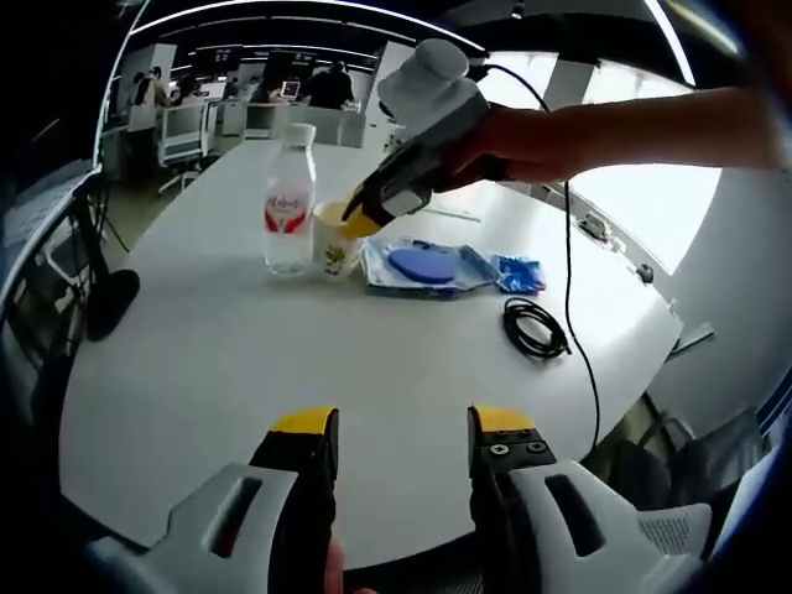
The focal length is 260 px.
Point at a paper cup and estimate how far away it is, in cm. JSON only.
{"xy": [337, 254], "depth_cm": 28.0}
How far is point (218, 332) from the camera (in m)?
0.203
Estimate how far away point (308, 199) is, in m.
0.237
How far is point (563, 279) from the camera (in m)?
0.545
